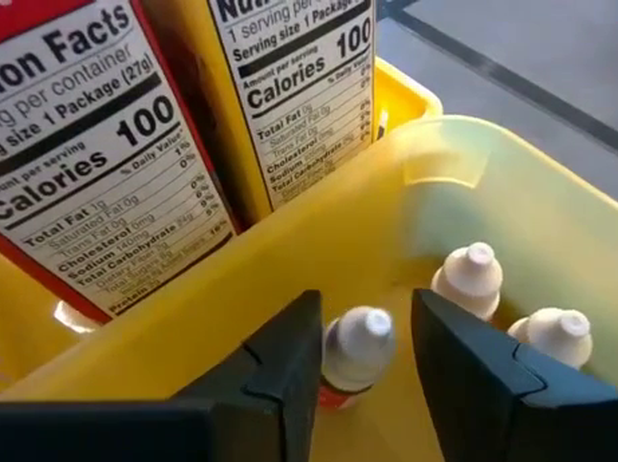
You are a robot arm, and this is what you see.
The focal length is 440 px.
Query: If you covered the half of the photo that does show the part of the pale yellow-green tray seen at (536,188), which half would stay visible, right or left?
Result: Left
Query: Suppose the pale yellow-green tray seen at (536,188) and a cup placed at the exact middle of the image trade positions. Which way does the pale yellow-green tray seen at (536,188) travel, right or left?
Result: Left
